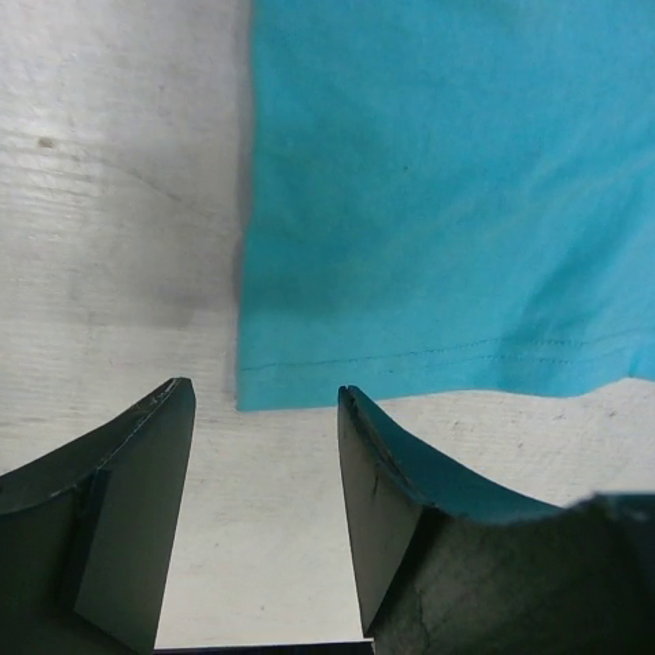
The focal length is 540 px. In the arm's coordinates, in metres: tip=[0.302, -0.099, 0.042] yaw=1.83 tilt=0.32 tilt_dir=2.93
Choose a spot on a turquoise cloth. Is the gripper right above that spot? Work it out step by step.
Turquoise cloth: pixel (489, 173)
Where the gripper would land: (253, 334)
Gap right in the image ≈ 0.068 m
Gap up in the image ≈ 0.050 m
Image right, in the arm's axes = (cos(yaw), sin(yaw)) = (cos(1.83), sin(1.83)) = (-0.256, 0.967)
Image up, in the arm's axes = (-sin(yaw), cos(yaw)) = (-0.967, -0.256)
Move = gap right × image right + gap up × image up = 0.068 × (-0.256, 0.967) + 0.050 × (-0.967, -0.256) = (-0.066, 0.053) m
Goal = tip + move = (0.302, -0.099) + (-0.066, 0.053) = (0.236, -0.046) m
Distance to move = √((-0.066)² + 0.053²) = 0.085 m
Lined up (within 0.02 m)? 0.085 ≥ 0.02, so no
